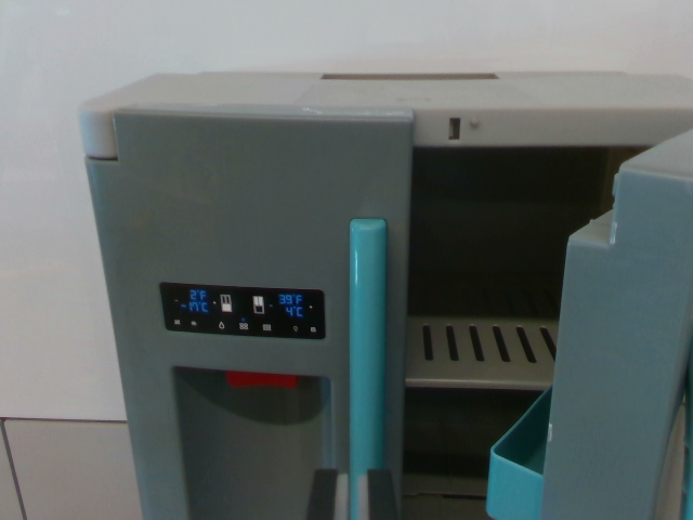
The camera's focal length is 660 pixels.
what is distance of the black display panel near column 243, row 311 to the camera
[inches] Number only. 13.0
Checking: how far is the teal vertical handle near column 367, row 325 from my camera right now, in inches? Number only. 12.4
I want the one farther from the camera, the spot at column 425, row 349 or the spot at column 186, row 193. spot at column 425, row 349
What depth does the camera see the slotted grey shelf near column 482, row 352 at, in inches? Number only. 16.8
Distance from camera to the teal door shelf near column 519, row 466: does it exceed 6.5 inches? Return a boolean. true
